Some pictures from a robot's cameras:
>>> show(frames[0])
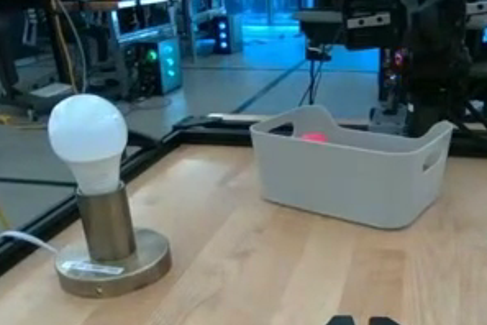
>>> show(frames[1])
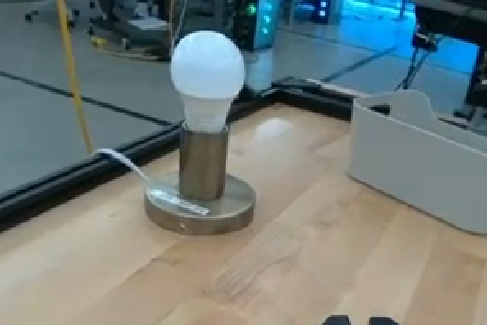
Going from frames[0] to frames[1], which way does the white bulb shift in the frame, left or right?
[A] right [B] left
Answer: A
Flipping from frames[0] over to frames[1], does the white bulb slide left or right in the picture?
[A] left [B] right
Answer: B
